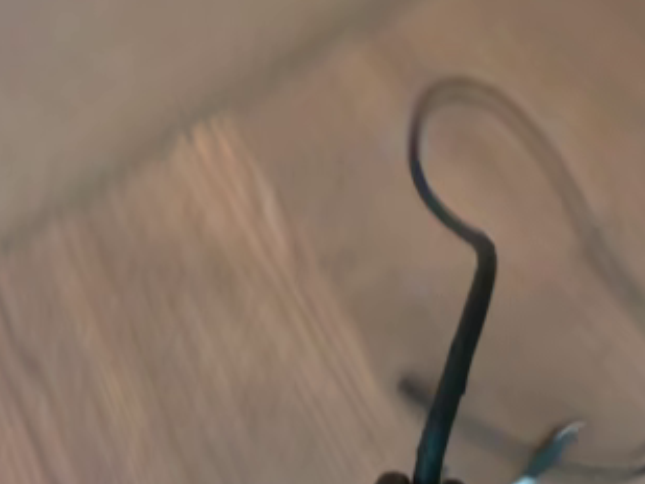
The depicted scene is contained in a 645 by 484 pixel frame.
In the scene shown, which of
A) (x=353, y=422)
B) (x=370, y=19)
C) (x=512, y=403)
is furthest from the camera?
(x=370, y=19)

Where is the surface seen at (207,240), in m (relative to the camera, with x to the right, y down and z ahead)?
(-0.064, 0.000, 0.406)

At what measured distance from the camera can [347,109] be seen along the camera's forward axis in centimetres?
41.2

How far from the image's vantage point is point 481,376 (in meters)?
0.323

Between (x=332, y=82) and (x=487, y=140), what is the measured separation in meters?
0.106

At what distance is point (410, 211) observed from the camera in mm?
371

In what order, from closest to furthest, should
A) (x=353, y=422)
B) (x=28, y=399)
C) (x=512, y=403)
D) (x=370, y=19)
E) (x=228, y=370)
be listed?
1. (x=512, y=403)
2. (x=353, y=422)
3. (x=228, y=370)
4. (x=28, y=399)
5. (x=370, y=19)

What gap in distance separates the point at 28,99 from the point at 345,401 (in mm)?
231

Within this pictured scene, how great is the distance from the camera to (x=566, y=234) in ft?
1.106

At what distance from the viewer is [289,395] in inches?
13.84

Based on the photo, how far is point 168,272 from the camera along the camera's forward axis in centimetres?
40.6

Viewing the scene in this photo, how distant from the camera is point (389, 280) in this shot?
0.359m

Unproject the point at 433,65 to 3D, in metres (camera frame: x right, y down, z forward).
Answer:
(0.067, -0.105, 0.405)

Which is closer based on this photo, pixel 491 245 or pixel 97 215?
pixel 491 245

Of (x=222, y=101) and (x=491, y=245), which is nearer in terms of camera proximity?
(x=491, y=245)

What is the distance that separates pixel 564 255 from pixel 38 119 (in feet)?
0.962

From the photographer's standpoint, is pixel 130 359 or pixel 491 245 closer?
pixel 491 245

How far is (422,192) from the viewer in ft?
1.226

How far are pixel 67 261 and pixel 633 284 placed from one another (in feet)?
1.061

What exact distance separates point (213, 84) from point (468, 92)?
6.07 inches

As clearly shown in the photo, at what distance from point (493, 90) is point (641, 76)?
8.3 centimetres

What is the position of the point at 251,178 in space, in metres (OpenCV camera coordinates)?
(-0.040, -0.037, 0.414)

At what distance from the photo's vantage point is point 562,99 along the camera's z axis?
14.52 inches
